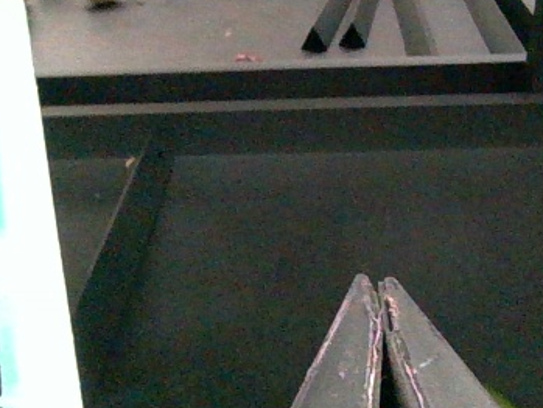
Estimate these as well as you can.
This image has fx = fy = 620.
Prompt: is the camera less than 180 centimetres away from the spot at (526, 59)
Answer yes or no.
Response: Yes.

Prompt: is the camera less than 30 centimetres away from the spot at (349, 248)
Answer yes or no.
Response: No.

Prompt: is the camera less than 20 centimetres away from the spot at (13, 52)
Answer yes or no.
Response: No.

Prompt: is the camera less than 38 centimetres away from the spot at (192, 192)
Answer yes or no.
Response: No.

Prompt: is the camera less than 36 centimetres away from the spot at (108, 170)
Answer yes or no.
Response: No.

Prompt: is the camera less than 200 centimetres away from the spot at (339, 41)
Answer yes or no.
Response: Yes.

